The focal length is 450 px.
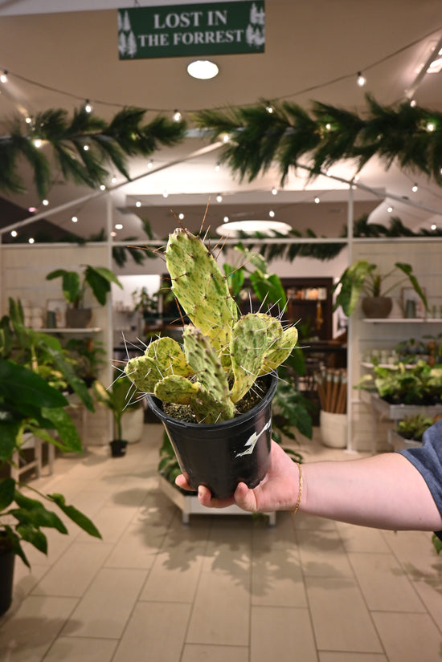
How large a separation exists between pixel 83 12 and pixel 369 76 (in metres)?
2.13

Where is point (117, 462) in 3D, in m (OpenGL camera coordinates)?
(-0.98, -1.24, -4.28)

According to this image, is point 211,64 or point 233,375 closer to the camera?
point 233,375

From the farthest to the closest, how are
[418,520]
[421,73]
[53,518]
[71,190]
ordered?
[71,190] > [421,73] > [53,518] > [418,520]

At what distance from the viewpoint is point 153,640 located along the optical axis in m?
1.87

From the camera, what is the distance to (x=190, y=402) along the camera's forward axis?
66 centimetres

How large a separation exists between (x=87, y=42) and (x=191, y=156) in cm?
114

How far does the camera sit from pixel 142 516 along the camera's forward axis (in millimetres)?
3090

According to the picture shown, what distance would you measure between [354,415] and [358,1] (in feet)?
11.4

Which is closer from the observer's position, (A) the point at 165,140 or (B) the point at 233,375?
(B) the point at 233,375

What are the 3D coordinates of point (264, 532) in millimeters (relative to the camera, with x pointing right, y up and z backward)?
(276, -1273, -2857)

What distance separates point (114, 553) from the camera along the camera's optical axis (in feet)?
8.55

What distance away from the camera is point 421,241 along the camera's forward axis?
4.55m

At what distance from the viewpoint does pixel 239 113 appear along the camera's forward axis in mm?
2521

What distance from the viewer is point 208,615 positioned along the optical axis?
2037 mm

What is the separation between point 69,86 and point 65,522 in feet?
10.9

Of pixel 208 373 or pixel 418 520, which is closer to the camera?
pixel 208 373

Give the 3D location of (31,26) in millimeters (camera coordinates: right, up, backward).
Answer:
(-1206, 1947, -2887)

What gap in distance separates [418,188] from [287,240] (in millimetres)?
2171

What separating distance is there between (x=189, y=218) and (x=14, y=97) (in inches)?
105

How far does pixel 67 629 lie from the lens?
6.40 ft

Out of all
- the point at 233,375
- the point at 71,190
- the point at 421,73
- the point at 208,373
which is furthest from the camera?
the point at 71,190

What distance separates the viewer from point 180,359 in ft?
2.24
